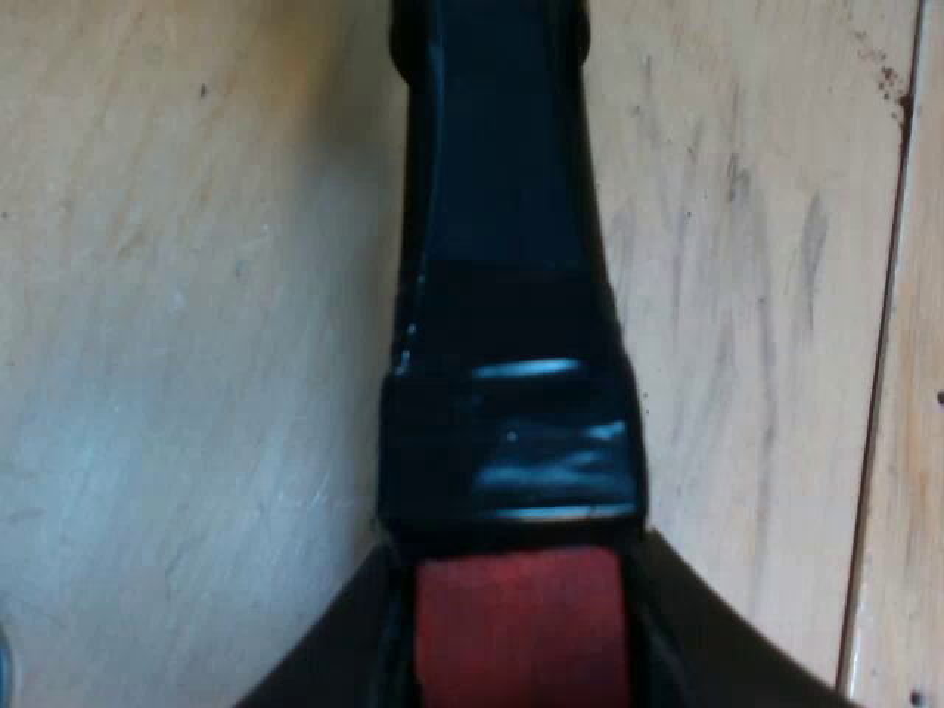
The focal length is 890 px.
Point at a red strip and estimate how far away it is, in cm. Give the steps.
Location: (519, 630)
Edges: (416, 628), (626, 628)
Span in the image = 626 - 416 = 210 px
Actual span ~ 2.1 cm
Depth = focal length * actual span / span in the image = 890 * 2.1 / 210 = 8.9 cm
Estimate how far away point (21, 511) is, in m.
0.19
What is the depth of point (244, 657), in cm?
18.4
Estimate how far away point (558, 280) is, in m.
0.10
